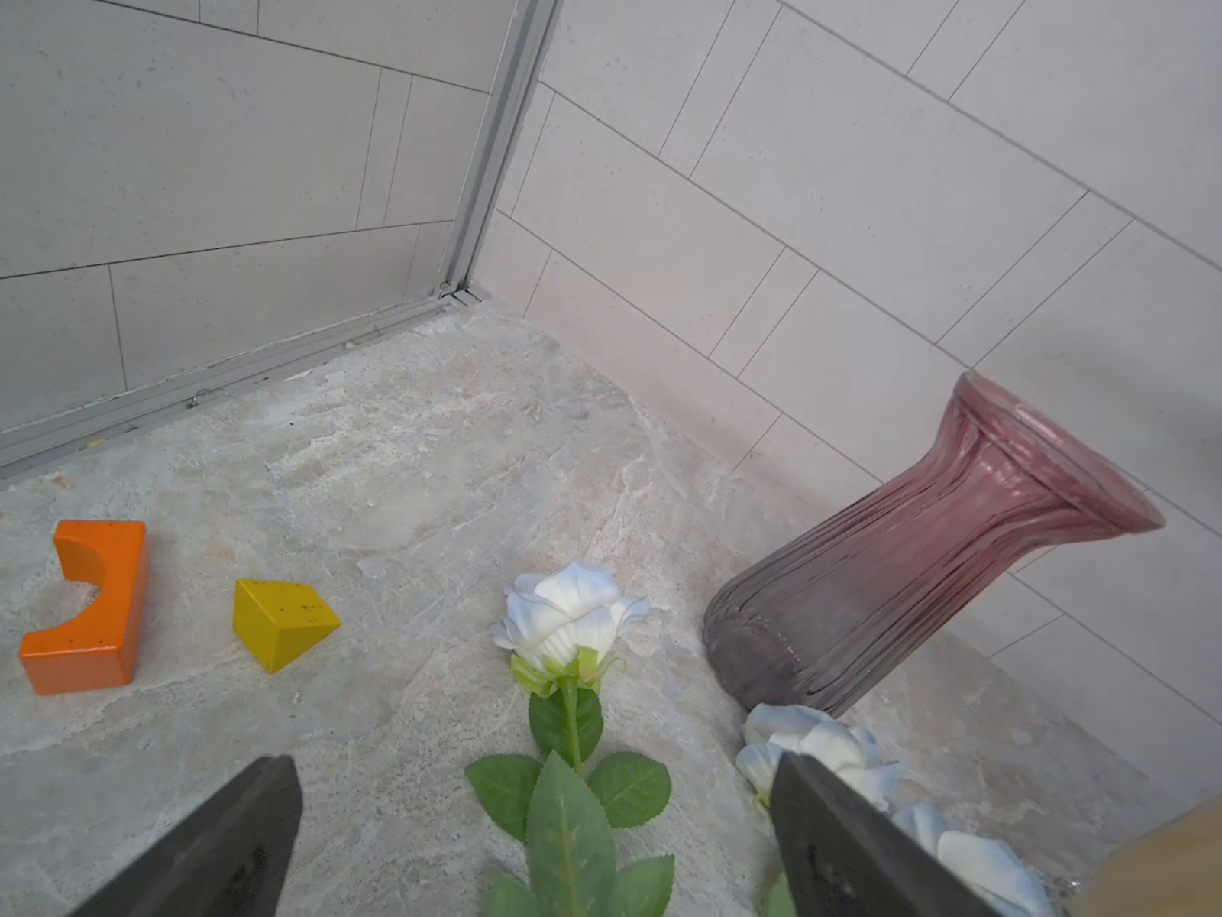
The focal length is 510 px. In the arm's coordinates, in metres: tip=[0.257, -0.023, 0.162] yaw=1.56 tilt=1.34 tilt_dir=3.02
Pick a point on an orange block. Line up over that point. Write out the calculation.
Orange block: pixel (82, 654)
Going straight down, the gripper lands: below the image
Error right in the image: about -0.124 m
Error up in the image: about 0.064 m
Image right, in the arm's axes = (cos(yaw), sin(yaw)) = (cos(1.56), sin(1.56)) = (0.011, 1.000)
Image up, in the arm's axes = (-sin(yaw), cos(yaw)) = (-1.000, 0.011)
Move = error right * image right + error up * image up = -0.124 * (0.011, 1.000) + 0.064 * (-1.000, 0.011) = (-0.065, -0.123) m
New position = tip + move = (0.257, -0.023) + (-0.065, -0.123) = (0.192, -0.146) m
Distance to move = sqrt((-0.065)^2 + (-0.123)^2) = 0.139 m
Lined up before the move (within 0.02 m)? 0.139 >= 0.02, so no
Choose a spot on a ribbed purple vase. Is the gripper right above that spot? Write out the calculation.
Ribbed purple vase: pixel (825, 616)
Going straight down, the gripper lands: below the image
Error right in the image: about 0.221 m
Error up in the image: about 0.136 m
Image right, in the arm's axes = (cos(yaw), sin(yaw)) = (cos(1.56), sin(1.56)) = (0.011, 1.000)
Image up, in the arm's axes = (-sin(yaw), cos(yaw)) = (-1.000, 0.011)
Move = error right * image right + error up * image up = 0.221 * (0.011, 1.000) + 0.136 * (-1.000, 0.011) = (-0.134, 0.222) m
New position = tip + move = (0.257, -0.023) + (-0.134, 0.222) = (0.123, 0.199) m
Distance to move = sqrt((-0.134)^2 + 0.222^2) = 0.259 m
Lined up (within 0.02 m)? 0.259 >= 0.02, so no
